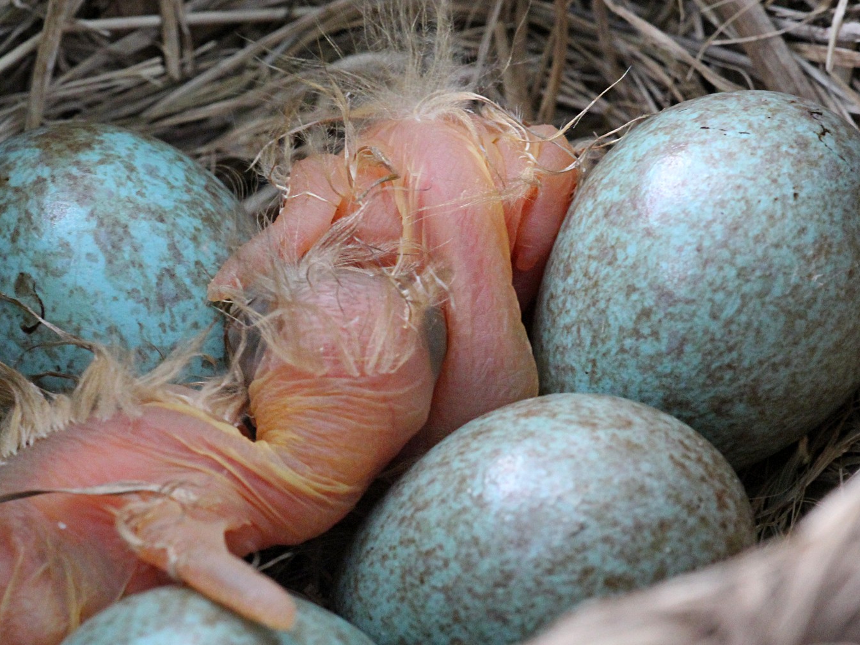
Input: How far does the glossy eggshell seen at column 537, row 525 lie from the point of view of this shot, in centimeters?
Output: 10.7 centimeters.
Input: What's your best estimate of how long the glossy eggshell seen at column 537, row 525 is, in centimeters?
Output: 2.8 centimeters.
